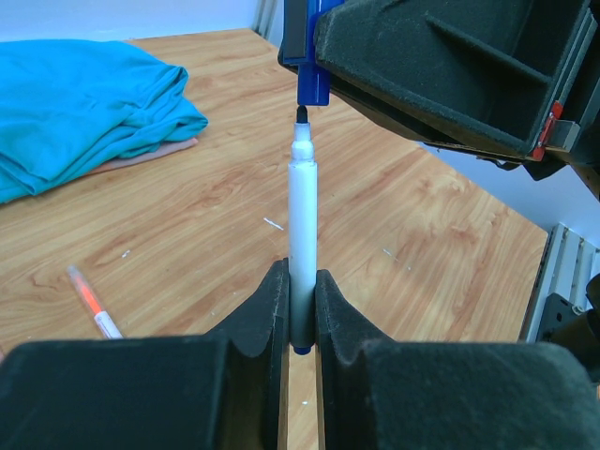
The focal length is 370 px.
The white-barrelled marker pen at 302,225 has a depth from the camera of 11.3 cm.
Comparing pixel 572,327 with pixel 344,16, the object at greater depth is pixel 572,327.
Checking pixel 376,36 against pixel 179,332, the one with less depth is pixel 376,36.
In terms of distance to the camera, between pixel 463,265 and pixel 268,437 the larger belongs to pixel 463,265.
The z-distance from the camera to pixel 511,173 is 64.9 cm.
Going straight from the white-barrelled marker pen at 302,225 to pixel 572,327 covers 42.0 cm.
